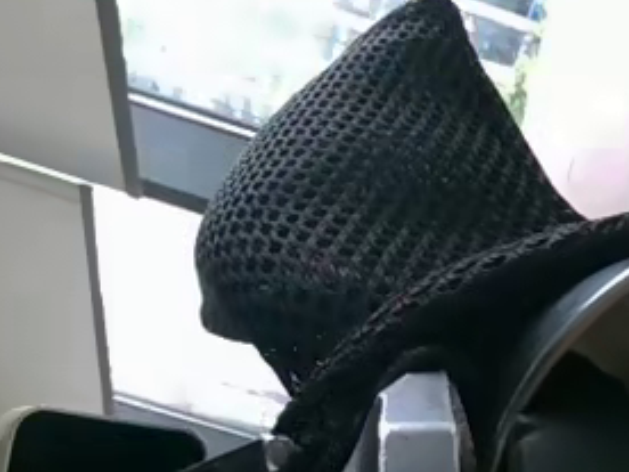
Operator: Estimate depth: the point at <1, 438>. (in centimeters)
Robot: 18.8 centimetres
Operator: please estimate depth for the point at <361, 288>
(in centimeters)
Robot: 12.8 centimetres
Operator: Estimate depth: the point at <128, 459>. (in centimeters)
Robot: 19.1 centimetres
